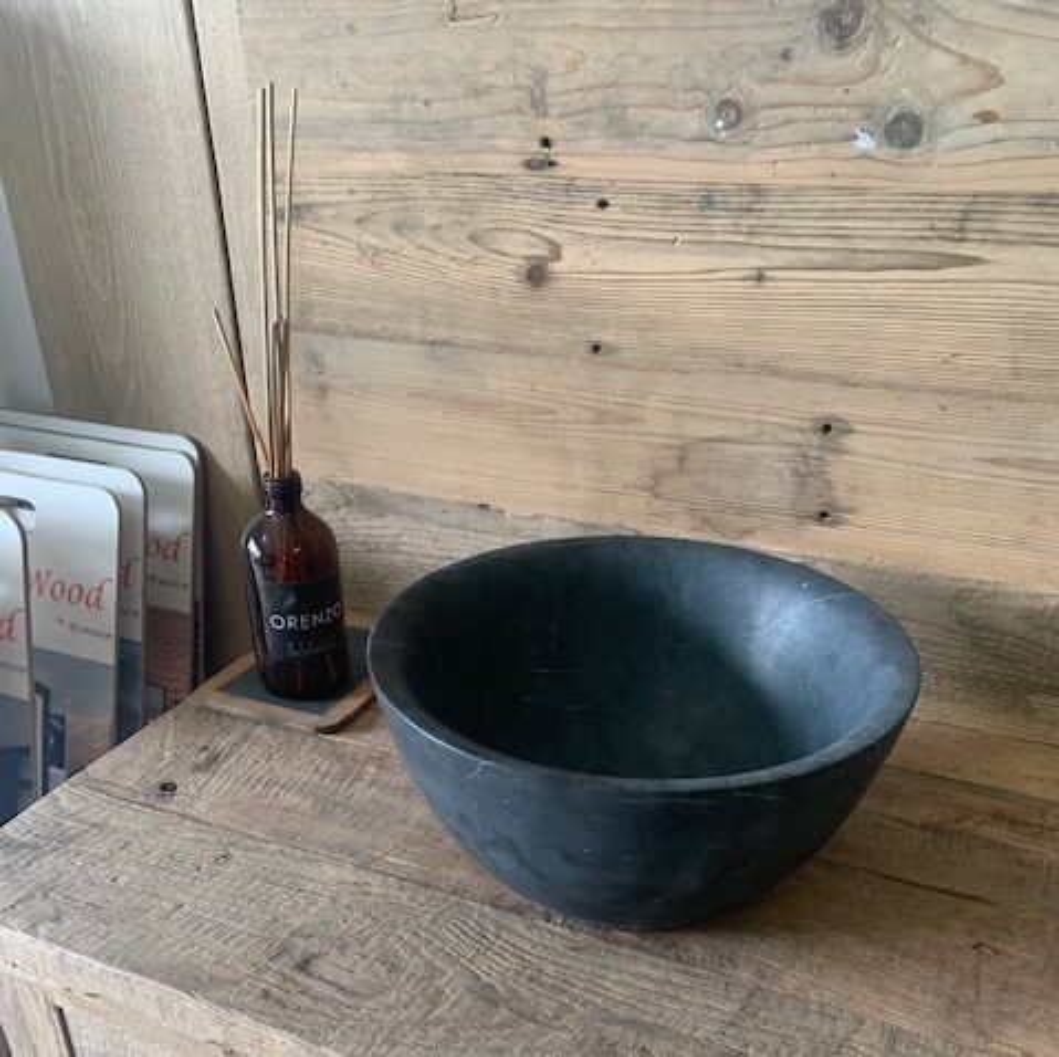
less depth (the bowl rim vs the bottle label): The bowl rim
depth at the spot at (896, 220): 105.6 centimetres
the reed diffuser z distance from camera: 118.8 centimetres
